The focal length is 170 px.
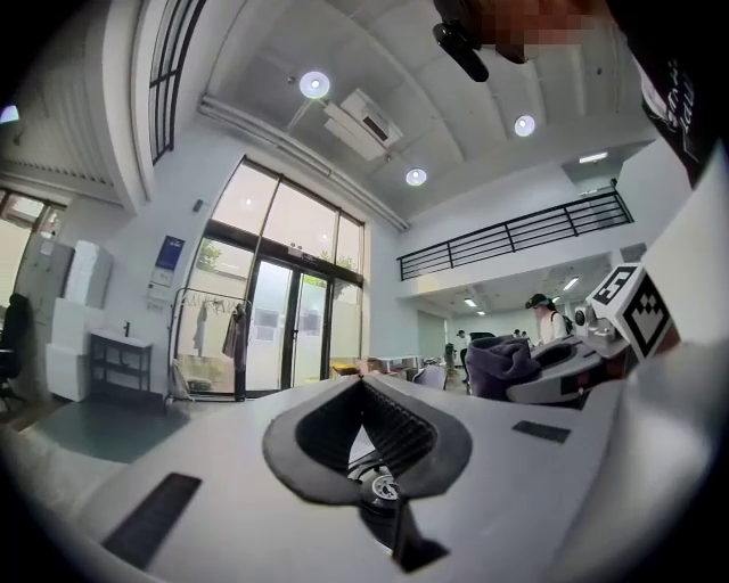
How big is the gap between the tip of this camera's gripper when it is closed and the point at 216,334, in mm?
2782

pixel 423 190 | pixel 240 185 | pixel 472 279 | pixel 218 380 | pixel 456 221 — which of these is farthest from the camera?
pixel 423 190

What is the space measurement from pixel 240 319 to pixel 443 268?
429.4 cm

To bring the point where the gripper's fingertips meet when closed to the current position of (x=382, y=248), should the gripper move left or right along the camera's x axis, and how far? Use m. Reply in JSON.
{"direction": "right", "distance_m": 0.593}

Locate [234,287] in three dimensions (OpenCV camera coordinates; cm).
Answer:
(-192.5, -8.6, 230.2)

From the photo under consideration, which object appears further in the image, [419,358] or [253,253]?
[419,358]

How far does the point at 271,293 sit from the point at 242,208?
1.585 metres

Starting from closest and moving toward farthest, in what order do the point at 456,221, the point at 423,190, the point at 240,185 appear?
1. the point at 240,185
2. the point at 456,221
3. the point at 423,190

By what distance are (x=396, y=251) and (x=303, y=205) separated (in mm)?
2935

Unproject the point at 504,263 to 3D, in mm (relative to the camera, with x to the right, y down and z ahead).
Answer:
(2998, -615, 2951)

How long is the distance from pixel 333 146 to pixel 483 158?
398.8 centimetres

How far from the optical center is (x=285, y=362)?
2.639m

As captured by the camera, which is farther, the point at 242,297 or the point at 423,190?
the point at 423,190

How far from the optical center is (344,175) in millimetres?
3433

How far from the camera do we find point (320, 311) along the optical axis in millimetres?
3297

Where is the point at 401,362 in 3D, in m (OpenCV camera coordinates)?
(0.995, 1.670, 3.898)

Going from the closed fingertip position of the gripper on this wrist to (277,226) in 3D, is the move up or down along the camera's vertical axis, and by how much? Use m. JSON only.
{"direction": "up", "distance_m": 1.302}

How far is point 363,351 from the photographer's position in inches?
145.72

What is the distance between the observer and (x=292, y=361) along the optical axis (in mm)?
2723

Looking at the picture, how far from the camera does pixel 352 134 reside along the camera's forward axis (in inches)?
109.52

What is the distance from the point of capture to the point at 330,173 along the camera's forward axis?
10.960ft

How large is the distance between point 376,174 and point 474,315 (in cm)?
598.9

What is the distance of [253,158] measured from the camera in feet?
8.575

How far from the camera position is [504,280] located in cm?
325.1

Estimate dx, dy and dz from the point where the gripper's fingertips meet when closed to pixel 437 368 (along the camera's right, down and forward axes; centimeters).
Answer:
(79.7, 72.6, 149.9)

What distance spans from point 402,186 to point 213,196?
4.786m

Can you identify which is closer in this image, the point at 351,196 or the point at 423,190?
the point at 351,196
